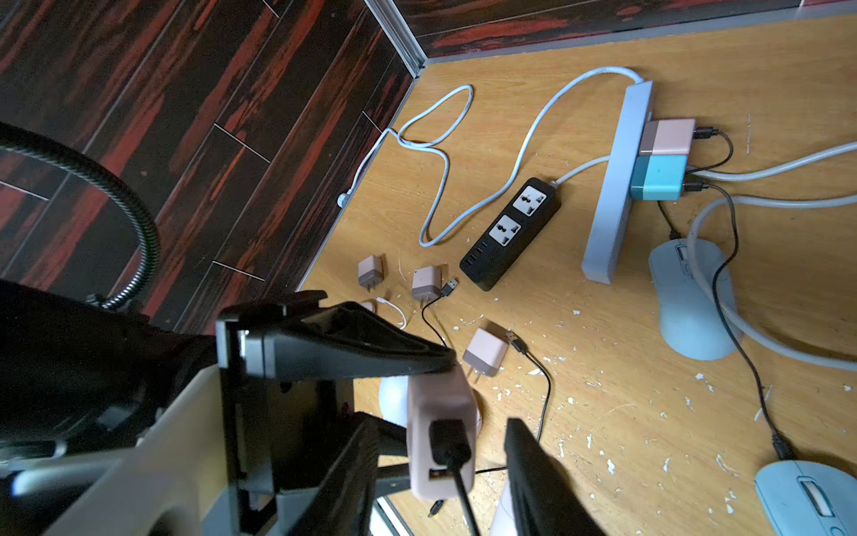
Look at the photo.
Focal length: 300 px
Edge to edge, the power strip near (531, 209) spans 55 millimeters.
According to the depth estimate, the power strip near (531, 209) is 402 millimeters from the camera.
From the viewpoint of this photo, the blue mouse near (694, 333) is 269 millimeters away.
